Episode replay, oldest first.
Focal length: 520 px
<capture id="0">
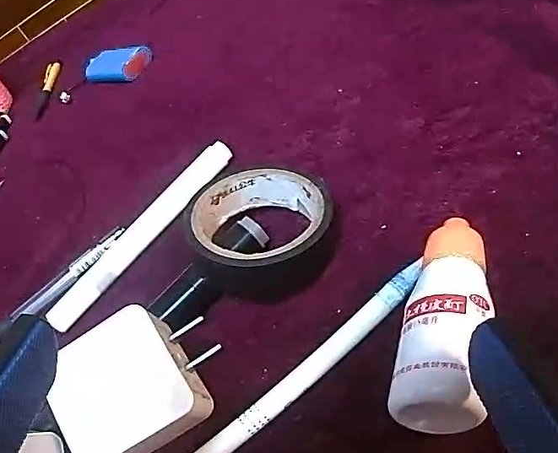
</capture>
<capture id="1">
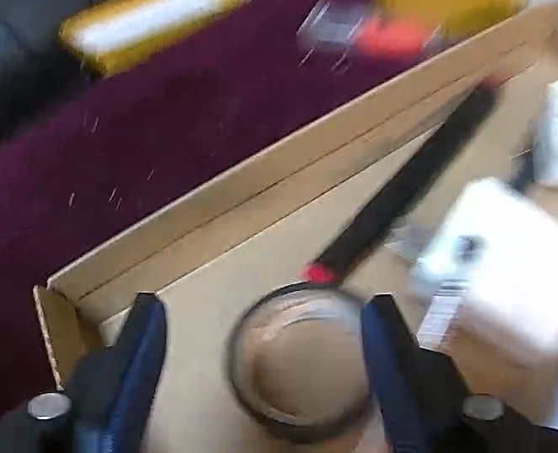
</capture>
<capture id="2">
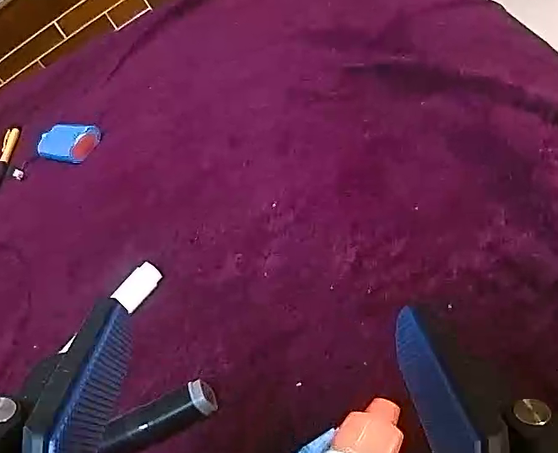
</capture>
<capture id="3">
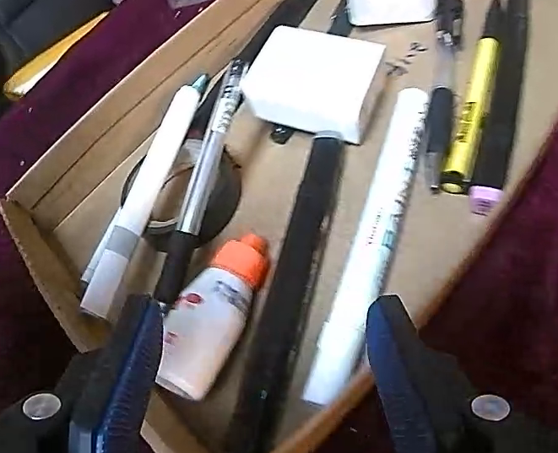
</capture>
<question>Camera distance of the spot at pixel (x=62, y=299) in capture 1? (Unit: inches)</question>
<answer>8.0 inches</answer>
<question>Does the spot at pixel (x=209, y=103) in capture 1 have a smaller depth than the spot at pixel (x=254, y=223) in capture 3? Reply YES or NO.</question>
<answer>NO</answer>
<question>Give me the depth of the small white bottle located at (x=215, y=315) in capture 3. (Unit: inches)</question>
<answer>7.6 inches</answer>
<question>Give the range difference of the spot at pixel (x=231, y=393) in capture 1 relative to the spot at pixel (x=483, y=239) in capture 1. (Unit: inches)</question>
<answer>1.1 inches</answer>
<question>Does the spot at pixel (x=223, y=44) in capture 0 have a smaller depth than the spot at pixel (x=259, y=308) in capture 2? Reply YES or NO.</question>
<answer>NO</answer>
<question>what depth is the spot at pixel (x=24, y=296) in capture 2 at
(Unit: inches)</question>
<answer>12.2 inches</answer>
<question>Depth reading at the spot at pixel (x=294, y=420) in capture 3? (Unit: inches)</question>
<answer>7.1 inches</answer>
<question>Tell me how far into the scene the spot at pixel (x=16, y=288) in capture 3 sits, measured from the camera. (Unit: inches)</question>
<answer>10.6 inches</answer>
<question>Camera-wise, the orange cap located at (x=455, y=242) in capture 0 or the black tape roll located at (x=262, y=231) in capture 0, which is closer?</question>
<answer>the orange cap</answer>
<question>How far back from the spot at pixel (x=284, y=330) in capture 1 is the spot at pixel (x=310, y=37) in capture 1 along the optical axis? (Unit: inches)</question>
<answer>4.2 inches</answer>
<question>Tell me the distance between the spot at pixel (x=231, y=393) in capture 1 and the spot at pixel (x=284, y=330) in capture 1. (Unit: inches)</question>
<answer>1.3 inches</answer>
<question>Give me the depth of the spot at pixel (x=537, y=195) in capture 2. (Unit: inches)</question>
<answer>7.3 inches</answer>
